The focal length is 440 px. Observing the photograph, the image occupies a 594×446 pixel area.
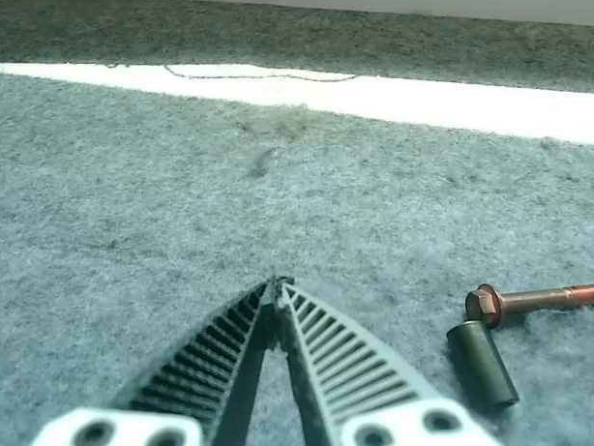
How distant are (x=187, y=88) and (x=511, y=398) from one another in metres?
0.29

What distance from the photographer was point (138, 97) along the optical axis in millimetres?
331

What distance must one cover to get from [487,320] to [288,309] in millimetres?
124

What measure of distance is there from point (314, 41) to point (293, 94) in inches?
3.17

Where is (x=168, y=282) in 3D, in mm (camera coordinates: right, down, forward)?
(-66, 31, 227)

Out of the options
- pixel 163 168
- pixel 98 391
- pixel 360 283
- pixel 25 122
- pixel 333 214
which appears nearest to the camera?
pixel 98 391

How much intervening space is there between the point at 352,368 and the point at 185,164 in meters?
0.22

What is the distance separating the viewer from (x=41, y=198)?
0.873 feet

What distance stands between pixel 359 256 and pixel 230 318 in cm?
13.3

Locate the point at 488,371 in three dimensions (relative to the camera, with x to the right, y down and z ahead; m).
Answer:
(0.079, 0.061, 0.181)

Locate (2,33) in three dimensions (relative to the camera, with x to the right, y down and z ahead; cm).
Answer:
(-26.9, -17.3, 39.8)

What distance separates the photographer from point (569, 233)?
0.799ft

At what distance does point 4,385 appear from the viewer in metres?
0.20

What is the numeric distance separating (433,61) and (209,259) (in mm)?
252

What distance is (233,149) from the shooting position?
0.29m

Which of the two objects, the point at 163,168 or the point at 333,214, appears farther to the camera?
the point at 163,168

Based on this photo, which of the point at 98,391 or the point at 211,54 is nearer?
the point at 98,391

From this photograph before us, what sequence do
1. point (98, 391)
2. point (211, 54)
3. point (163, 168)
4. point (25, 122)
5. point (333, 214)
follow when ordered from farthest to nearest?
1. point (211, 54)
2. point (25, 122)
3. point (163, 168)
4. point (333, 214)
5. point (98, 391)

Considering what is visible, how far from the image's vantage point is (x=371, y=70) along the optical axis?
1.150ft

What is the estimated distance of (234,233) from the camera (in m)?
0.25

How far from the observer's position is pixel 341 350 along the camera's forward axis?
0.10m

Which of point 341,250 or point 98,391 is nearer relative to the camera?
point 98,391

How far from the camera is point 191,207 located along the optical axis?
26.0 cm
